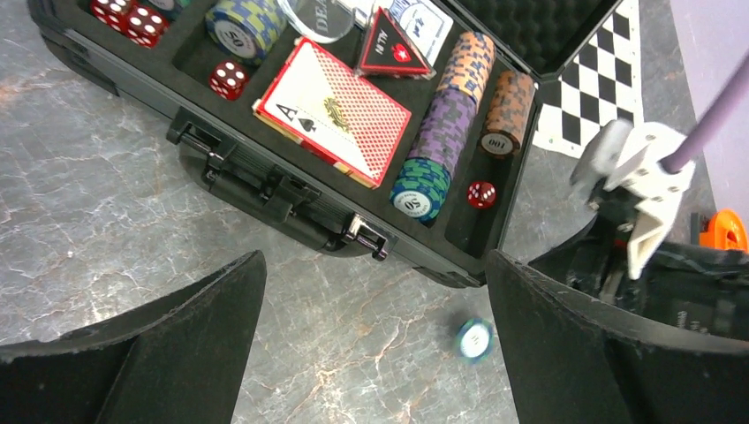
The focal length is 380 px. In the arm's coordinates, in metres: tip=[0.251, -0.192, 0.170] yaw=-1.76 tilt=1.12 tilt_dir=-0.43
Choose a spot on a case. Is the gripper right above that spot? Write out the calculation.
Case: pixel (245, 163)
Spot straight below the gripper: (285, 272)
Error right in the image ≈ -0.038 m
Error up in the image ≈ 0.067 m
Image right, in the arm's axes = (cos(yaw), sin(yaw)) = (cos(-1.76), sin(-1.76)) = (-0.188, -0.982)
Image up, in the arm's axes = (-sin(yaw), cos(yaw)) = (0.982, -0.188)
Move = error right × image right + error up × image up = -0.038 × (-0.188, -0.982) + 0.067 × (0.982, -0.188) = (0.073, 0.025) m
New position = tip + move = (0.251, -0.192) + (0.073, 0.025) = (0.324, -0.167) m
Length of the move = √(0.073² + 0.025²) = 0.077 m
Lined up (within 0.02 m)? 0.077 ≥ 0.02, so no
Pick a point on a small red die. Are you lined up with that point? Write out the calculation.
Small red die: pixel (227, 81)
Spot straight below the gripper: (285, 272)
Error right in the image ≈ -0.054 m
Error up in the image ≈ 0.113 m
Image right, in the arm's axes = (cos(yaw), sin(yaw)) = (cos(-1.76), sin(-1.76)) = (-0.188, -0.982)
Image up, in the arm's axes = (-sin(yaw), cos(yaw)) = (0.982, -0.188)
Move = error right × image right + error up × image up = -0.054 × (-0.188, -0.982) + 0.113 × (0.982, -0.188) = (0.121, 0.032) m
New position = tip + move = (0.251, -0.192) + (0.121, 0.032) = (0.372, -0.160) m
Length of the move = √(0.121² + 0.032²) = 0.125 m
Lined up (within 0.02 m)? 0.125 ≥ 0.02, so no
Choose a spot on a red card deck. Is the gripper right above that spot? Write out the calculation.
Red card deck: pixel (323, 106)
Spot straight below the gripper: (285, 272)
Error right in the image ≈ 0.004 m
Error up in the image ≈ 0.103 m
Image right, in the arm's axes = (cos(yaw), sin(yaw)) = (cos(-1.76), sin(-1.76)) = (-0.188, -0.982)
Image up, in the arm's axes = (-sin(yaw), cos(yaw)) = (0.982, -0.188)
Move = error right × image right + error up × image up = 0.004 × (-0.188, -0.982) + 0.103 × (0.982, -0.188) = (0.100, -0.023) m
New position = tip + move = (0.251, -0.192) + (0.100, -0.023) = (0.351, -0.215) m
Length of the move = √(0.100² + (-0.023)²) = 0.103 m
Lined up (within 0.02 m)? 0.103 ≥ 0.02, so no
